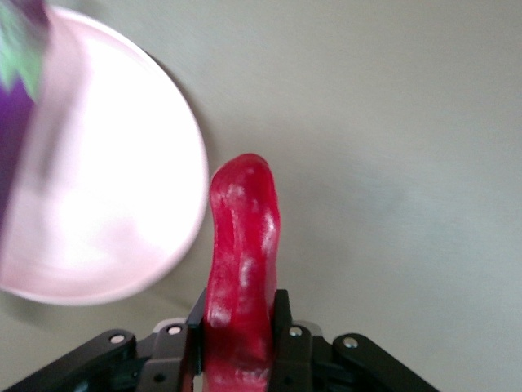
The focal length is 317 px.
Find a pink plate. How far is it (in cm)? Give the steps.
Position in the image: (114, 179)
Edge pixels: (71, 304), (141, 50)
Apparent size = √((141 − 71)² + (304 − 50)²) = 263 px
Real size ≈ 18.7 cm
Depth = focal length × real size ÷ apparent size = 317 × 18.7 ÷ 263 = 22.5 cm
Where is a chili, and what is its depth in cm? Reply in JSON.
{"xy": [243, 254], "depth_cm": 11.8}
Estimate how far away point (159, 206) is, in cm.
23.5
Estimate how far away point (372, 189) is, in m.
0.255
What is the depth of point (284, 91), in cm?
23.0
